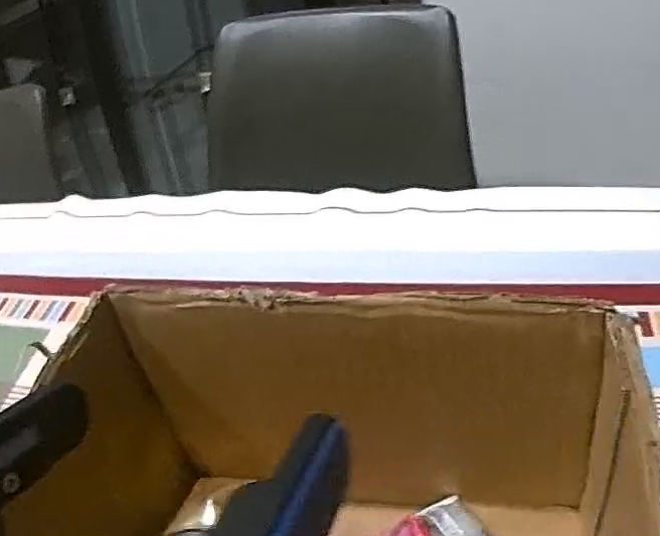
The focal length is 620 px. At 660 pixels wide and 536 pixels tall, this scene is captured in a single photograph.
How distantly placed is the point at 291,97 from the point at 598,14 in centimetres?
68.4

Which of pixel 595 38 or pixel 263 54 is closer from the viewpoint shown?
pixel 263 54

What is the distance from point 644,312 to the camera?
0.409 metres

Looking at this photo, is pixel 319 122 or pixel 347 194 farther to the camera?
pixel 319 122

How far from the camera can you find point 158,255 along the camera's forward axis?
1.930 feet

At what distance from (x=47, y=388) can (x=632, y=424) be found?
0.600 ft

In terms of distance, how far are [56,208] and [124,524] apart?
1.753ft

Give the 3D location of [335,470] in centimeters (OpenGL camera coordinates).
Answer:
(0.0, -3.7, -11.1)

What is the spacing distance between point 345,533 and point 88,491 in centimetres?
13.9

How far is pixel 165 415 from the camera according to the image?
12.72 inches

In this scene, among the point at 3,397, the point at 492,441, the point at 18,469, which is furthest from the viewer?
the point at 3,397

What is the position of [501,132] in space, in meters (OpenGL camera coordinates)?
(0.372, 0.302, -1.312)

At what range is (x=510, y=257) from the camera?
0.490 m

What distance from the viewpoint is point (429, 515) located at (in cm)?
29.1

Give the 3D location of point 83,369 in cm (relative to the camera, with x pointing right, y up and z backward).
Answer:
(-11.4, -4.4, -26.3)

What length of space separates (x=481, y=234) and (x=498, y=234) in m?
0.015

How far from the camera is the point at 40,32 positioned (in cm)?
164.5

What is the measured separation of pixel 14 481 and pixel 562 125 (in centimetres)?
132.6

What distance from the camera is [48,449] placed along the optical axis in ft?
0.456

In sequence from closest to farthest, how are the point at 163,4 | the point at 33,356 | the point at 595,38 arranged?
the point at 33,356 → the point at 595,38 → the point at 163,4

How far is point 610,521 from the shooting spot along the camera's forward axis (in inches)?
8.79

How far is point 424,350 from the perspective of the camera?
9.84 inches
